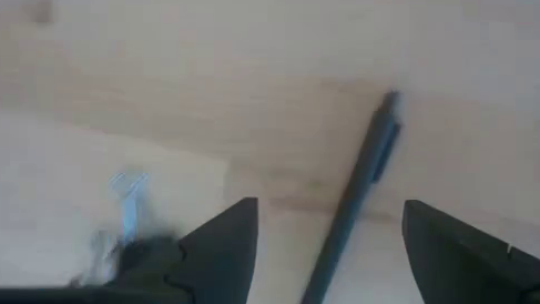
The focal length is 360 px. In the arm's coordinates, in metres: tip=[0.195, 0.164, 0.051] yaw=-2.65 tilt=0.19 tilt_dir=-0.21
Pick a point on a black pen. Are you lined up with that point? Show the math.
Black pen: at (349, 212)
Going straight down, the gripper lands at: (344, 157)
Offset right in the picture ≈ 0.003 m
Offset up in the picture ≈ -0.028 m
Picture right, in the arm's axes = (cos(yaw), sin(yaw)) = (cos(-2.65), sin(-2.65)) = (-0.882, -0.472)
Picture up, in the arm's axes = (-sin(yaw), cos(yaw)) = (0.472, -0.882)
Move = offset right × picture right + offset up × picture up = 0.003 × (-0.882, -0.472) + (-0.028) × (0.472, -0.882) = (-0.016, 0.023) m
Goal = tip + move = (0.195, 0.164) + (-0.016, 0.023) = (0.179, 0.187) m
Length of the move = √((-0.016)² + 0.023²) = 0.028 m
Lined up (within 0.02 m)? 0.028 ≥ 0.02, so no
